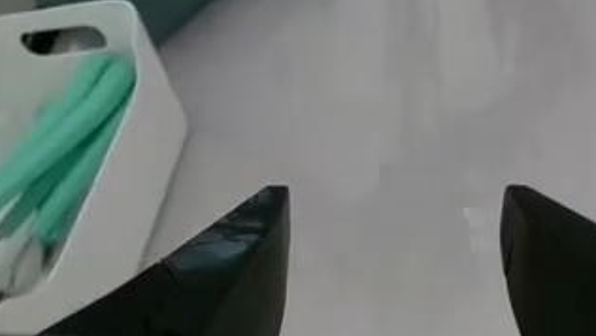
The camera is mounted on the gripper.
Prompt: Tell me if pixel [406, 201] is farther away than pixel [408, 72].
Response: no

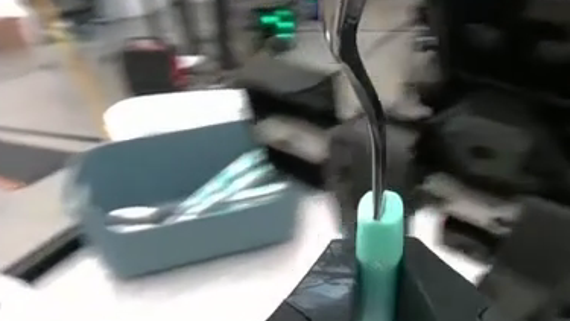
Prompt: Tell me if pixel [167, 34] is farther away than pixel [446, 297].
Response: yes

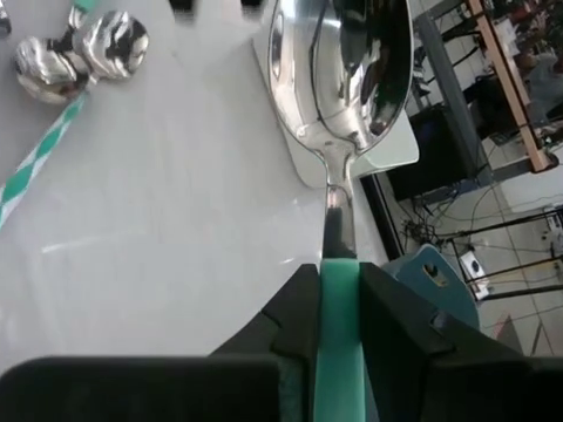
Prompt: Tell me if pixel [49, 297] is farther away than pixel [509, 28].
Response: no

